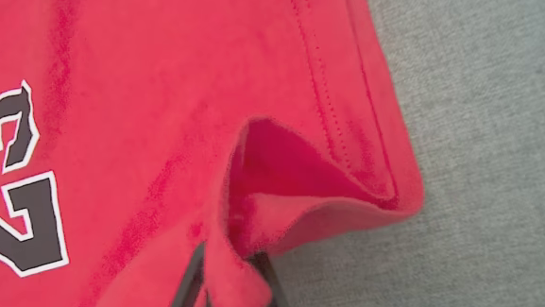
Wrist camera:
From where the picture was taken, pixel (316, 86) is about 152 mm away.
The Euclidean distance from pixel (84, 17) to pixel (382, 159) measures 132 mm.
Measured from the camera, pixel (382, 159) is 144 mm away.
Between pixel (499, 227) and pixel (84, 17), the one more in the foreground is pixel (499, 227).
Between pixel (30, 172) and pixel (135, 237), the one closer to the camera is pixel (135, 237).
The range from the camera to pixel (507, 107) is 138 mm.
